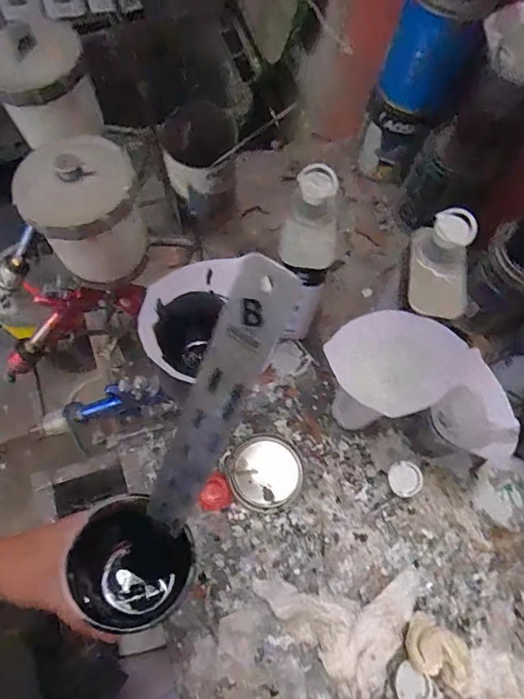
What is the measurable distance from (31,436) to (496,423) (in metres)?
1.40

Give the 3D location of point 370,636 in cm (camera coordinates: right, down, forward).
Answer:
(11.6, 30.7, 47.8)

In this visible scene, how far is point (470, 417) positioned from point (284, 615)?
31.9 centimetres

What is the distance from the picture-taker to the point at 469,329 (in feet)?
2.28

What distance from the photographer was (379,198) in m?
0.79

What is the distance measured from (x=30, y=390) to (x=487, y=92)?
1.50 meters

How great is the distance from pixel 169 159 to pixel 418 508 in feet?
1.81

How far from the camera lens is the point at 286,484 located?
572 mm

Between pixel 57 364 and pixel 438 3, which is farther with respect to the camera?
pixel 57 364

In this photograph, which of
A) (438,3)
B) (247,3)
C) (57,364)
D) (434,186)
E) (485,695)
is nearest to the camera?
(485,695)

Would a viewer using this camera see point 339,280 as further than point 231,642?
Yes

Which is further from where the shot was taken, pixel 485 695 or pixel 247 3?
pixel 247 3

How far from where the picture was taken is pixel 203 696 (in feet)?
1.59

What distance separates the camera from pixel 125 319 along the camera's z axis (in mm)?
628

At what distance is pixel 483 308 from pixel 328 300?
0.716 ft

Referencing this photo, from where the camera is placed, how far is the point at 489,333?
684 mm

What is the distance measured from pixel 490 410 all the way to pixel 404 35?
493mm

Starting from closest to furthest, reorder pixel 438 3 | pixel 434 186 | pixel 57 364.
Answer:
1. pixel 438 3
2. pixel 434 186
3. pixel 57 364

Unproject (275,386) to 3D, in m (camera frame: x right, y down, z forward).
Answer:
(0.018, 0.054, 0.645)

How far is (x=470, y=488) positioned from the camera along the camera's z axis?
59.7 cm

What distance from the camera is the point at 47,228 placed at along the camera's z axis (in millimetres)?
380

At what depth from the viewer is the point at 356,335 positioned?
503 mm

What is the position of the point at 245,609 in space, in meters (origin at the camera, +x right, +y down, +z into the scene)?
(-0.019, 0.304, 0.518)
